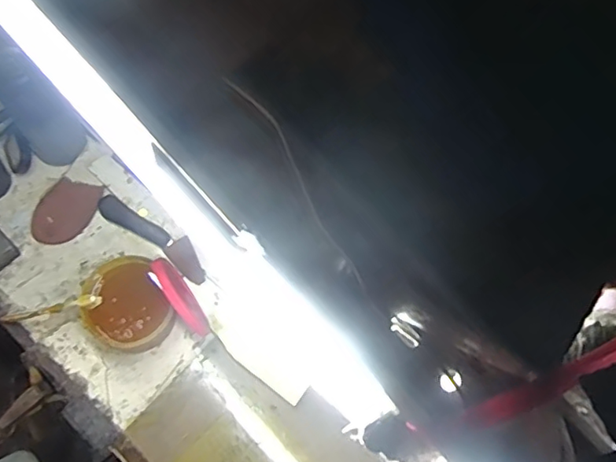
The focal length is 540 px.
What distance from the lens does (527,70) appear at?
0.463 m

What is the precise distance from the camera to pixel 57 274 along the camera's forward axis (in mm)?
804

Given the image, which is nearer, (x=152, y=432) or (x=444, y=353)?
(x=444, y=353)

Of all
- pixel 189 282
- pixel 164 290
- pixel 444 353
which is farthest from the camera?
pixel 189 282

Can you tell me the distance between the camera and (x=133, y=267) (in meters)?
0.744

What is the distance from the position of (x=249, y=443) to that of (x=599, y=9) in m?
0.633

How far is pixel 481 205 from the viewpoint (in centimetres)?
50.0

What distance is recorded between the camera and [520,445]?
17.0cm

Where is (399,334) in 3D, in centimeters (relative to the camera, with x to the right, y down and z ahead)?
(3.2, 3.6, 19.1)

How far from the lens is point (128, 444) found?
2.337 feet

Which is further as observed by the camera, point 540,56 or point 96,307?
point 96,307

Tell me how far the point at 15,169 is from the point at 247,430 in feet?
1.789

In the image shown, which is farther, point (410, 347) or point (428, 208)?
point (428, 208)

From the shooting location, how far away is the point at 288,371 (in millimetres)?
769

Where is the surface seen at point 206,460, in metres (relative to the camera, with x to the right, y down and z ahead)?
(-0.135, 0.305, 0.723)

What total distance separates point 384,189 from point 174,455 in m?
0.463

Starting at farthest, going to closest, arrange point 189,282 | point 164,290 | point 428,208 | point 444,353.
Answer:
point 189,282 > point 164,290 > point 428,208 > point 444,353

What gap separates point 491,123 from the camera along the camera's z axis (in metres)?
0.488

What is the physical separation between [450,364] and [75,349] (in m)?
0.703

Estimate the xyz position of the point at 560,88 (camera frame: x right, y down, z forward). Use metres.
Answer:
(0.212, -0.120, 0.457)

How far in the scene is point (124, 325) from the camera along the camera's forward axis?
28.57 inches

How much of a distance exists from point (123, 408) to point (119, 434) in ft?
0.117

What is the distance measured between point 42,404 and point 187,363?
0.677 ft
